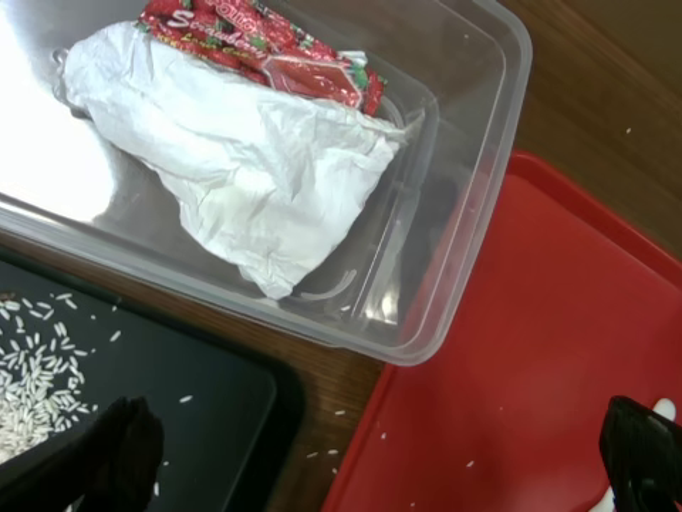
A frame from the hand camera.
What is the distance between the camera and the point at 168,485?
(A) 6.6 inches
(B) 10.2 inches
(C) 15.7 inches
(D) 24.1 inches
B
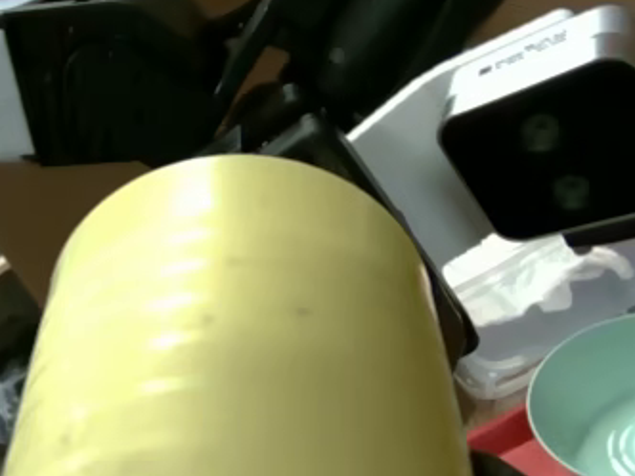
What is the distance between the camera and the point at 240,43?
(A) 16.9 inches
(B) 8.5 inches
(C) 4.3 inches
B
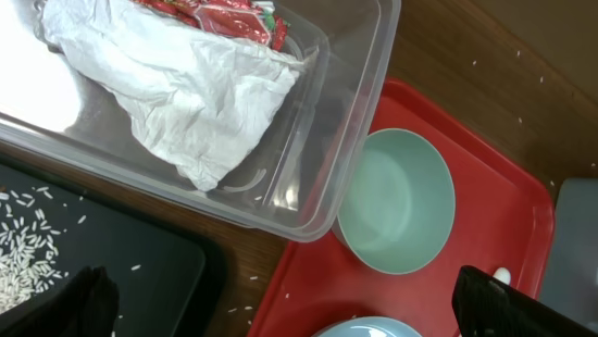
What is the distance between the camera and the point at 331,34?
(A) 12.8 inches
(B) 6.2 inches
A
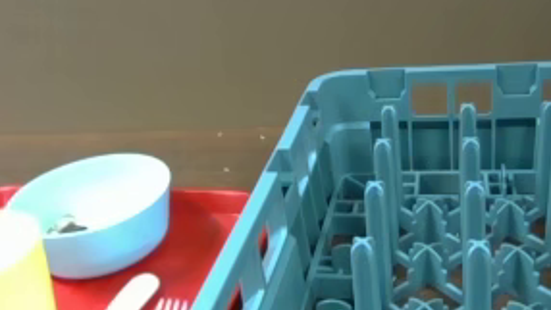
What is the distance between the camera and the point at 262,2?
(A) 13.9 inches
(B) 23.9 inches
B
